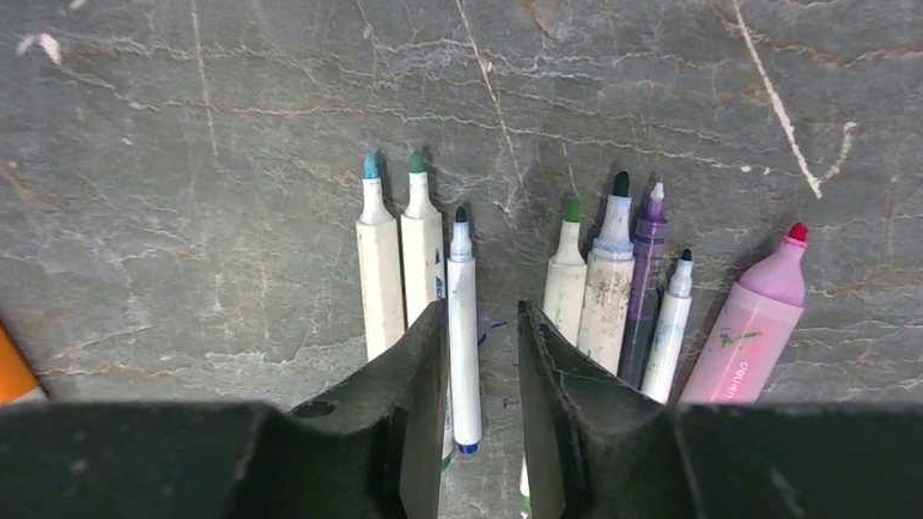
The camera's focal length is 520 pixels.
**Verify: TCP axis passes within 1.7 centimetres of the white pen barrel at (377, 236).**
nope

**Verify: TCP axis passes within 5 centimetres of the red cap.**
nope

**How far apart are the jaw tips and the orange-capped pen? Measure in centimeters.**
approximately 16.0 centimetres

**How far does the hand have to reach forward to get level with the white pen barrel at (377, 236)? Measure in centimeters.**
approximately 2.3 centimetres

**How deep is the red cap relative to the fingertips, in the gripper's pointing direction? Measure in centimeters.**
approximately 2.7 centimetres

